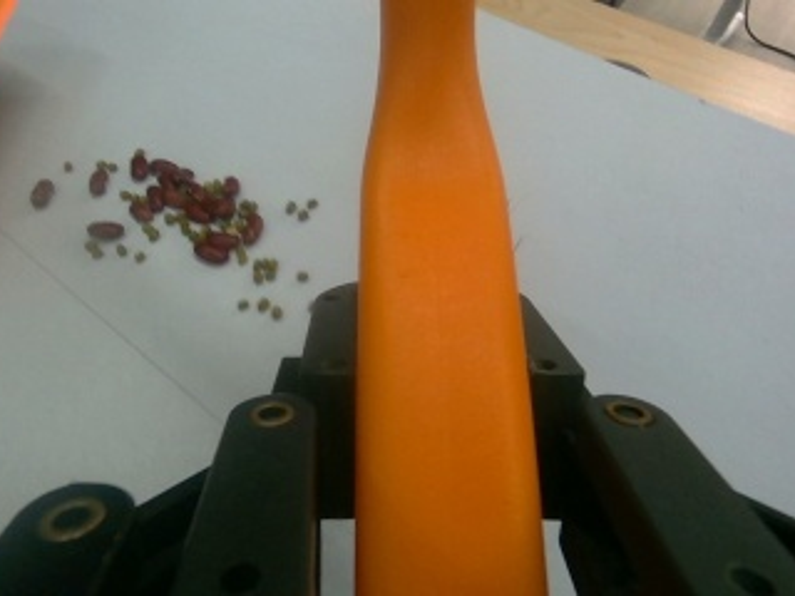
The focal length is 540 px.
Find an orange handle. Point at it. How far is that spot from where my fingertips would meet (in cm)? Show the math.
Where the fingertips would meet: pixel (411, 328), depth: about 11.2 cm
Orange handle: pixel (448, 522), depth: about 6.4 cm
Ahead = object depth - fingertip depth = 6.4 - 11.2 = -4.8 cm
Right of the fingertips: about 0.1 cm
Down from the fingertips: about 2.0 cm
Straight-line distance = sqrt(ahead^2 + right^2 + down^2) = sqrt((-4.8)^2 + 0.1^2 + 2.0^2) = 5.2 cm
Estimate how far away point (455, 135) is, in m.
0.089
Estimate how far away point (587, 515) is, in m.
0.070
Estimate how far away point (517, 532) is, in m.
0.064
